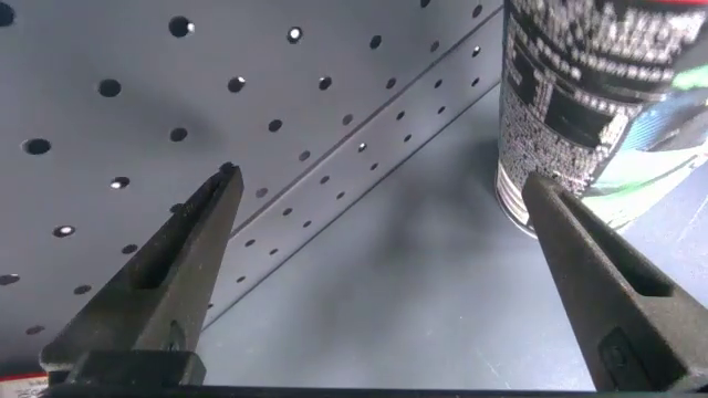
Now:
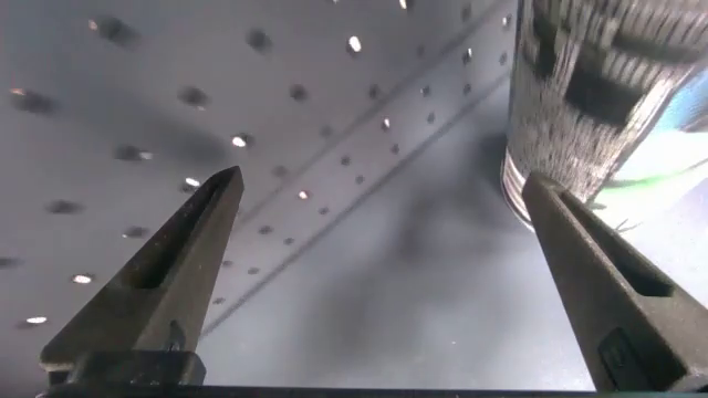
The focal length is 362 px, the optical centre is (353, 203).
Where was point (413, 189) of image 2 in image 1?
[423, 177]
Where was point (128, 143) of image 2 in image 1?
[174, 126]
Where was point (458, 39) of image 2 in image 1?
[466, 36]
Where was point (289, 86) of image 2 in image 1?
[317, 78]
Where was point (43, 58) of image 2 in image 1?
[112, 47]
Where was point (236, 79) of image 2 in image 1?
[270, 69]
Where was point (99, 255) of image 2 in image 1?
[139, 232]
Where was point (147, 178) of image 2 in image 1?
[187, 160]
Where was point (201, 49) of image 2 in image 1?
[243, 41]
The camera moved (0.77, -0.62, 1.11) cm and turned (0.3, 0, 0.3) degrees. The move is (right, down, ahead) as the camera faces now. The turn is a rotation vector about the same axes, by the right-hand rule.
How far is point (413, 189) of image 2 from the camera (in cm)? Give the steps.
Same point in image 1: (423, 177)
Lens distortion: small
Without the rotation = (423, 177) rotated by (-0.3, 0, -0.3) degrees = (423, 179)
Disparity in x = 423 - 413 = 10 px
Pixels from centre = 423 - 353 = 70 px
Depth = (focal length · move right - pixels from centre · move ahead) / disparity = (362 · 0.77 - 70 · 1.11) / 10 = (278.74 - 77.7) / 10 = 201.04 / 10 = 20.1 cm
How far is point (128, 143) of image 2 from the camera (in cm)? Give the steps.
Same point in image 1: (174, 126)
Lens distortion: small
Without the rotation = (174, 126) rotated by (-0.3, 0, -0.3) degrees = (174, 129)
Disparity in x = 174 - 128 = 46 px
Pixels from centre = 174 - 353 = -179 px
Depth = (focal length · move right - pixels from centre · move ahead) / disparity = (362 · 0.77 - (-179) · 1.11) / 46 = (278.74 - (-198.69)) / 46 = 477.43 / 46 = 10.4 cm
